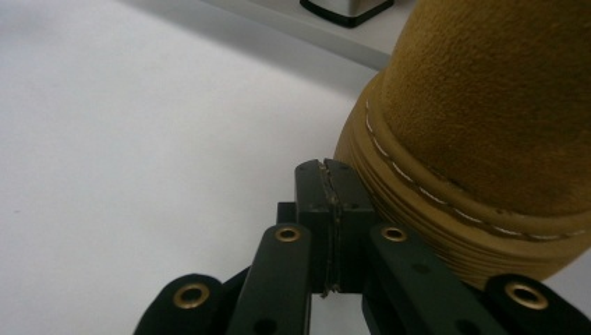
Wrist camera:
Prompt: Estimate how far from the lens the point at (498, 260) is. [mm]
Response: 71

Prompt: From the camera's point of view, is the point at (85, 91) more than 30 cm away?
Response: No

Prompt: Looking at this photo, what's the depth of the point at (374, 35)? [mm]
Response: 195

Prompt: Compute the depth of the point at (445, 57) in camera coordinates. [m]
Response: 0.061

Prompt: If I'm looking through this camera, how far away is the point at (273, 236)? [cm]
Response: 6.8

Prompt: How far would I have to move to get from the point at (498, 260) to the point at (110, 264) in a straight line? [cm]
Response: 13.2

